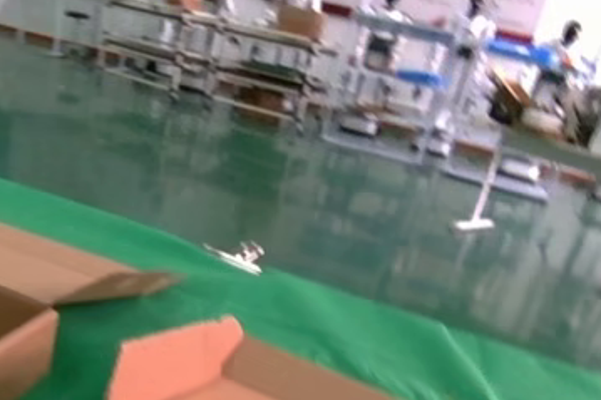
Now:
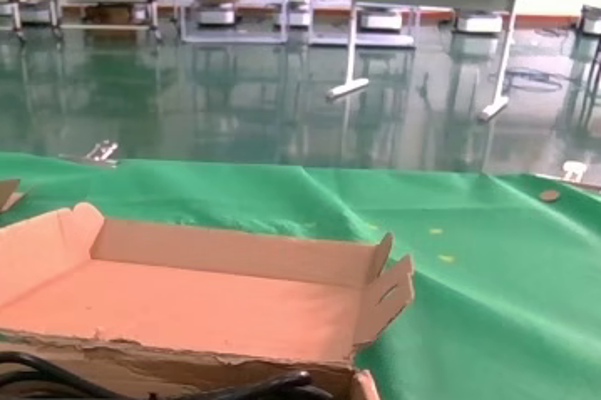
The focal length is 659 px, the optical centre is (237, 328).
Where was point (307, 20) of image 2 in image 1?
[445, 150]
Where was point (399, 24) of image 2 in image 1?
[535, 175]
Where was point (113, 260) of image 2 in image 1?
[243, 383]
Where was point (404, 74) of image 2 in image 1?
[529, 225]
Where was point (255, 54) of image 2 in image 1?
[386, 168]
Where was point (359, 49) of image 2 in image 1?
[492, 190]
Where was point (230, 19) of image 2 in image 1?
[371, 130]
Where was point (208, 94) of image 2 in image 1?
[330, 193]
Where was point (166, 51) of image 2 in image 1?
[303, 143]
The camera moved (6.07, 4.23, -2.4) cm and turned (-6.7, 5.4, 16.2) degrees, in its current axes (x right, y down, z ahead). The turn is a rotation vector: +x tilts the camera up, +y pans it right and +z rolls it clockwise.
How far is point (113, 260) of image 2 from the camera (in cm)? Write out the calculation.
Same point in image 1: (243, 383)
Lens distortion: small
Corrected for the turn = (243, 383) rotated by (6.7, -5.4, -16.2) degrees = (186, 312)
Parallax in x = 186 - 113 = 73 px
Pixels from centre = 186 - 237 = -51 px
Depth = (focal length * move right - pixels from centre * move ahead) / parallax = (659 * 6.07 - (-51) * (-2.4)) / 73 = (4000.13 - 122.4) / 73 = 3877.73 / 73 = 53.1 cm
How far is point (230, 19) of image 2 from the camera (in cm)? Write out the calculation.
Same point in image 1: (371, 130)
Lens distortion: small
Corrected for the turn = (371, 130) rotated by (6.7, -5.4, -16.2) degrees = (239, 24)
Parallax in x = 239 - 230 = 9 px, too small to triangulate
Depth by eye: about 400.2 cm
